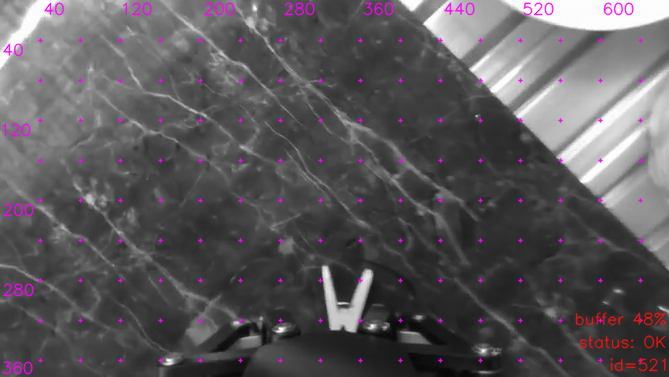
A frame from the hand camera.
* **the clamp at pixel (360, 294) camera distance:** 28.8 cm
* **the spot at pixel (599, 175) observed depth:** 29.1 cm
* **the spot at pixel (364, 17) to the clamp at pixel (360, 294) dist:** 16.6 cm
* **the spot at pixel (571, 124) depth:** 28.8 cm
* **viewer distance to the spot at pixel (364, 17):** 28.1 cm
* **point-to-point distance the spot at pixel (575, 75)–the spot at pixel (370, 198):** 14.3 cm
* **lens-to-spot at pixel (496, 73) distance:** 28.5 cm
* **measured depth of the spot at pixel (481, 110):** 28.6 cm
